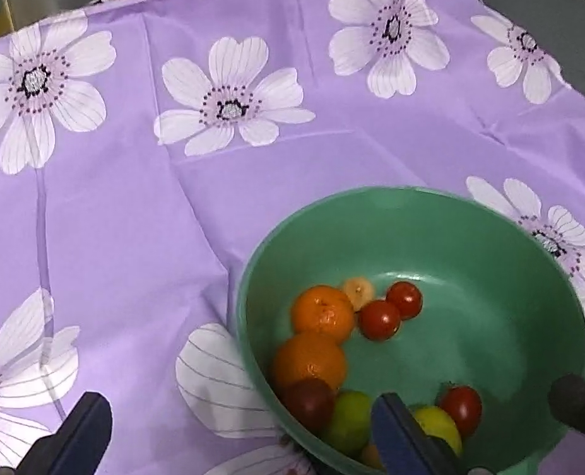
How far away does the spot at pixel (315, 2) sit from the point where this was shot, in metres?
=> Close to 0.566 m.
How far away does the spot at pixel (250, 178) sit from the point where this was shot, in metres?
=> Close to 0.421 m.
How far away does the spot at pixel (137, 63) sit from the point where this was shot, in metres?
=> Close to 0.498 m.
How far away does the spot at pixel (2, 94) sit from the point where this was shot, in metres?
=> Close to 0.415 m.
How far away does the spot at pixel (490, 429) sit from the point where this was shot, in metres?
=> Close to 0.202 m.
How far away does the spot at pixel (231, 368) sit from the point where this was shot, in metres?
=> Close to 0.214 m.
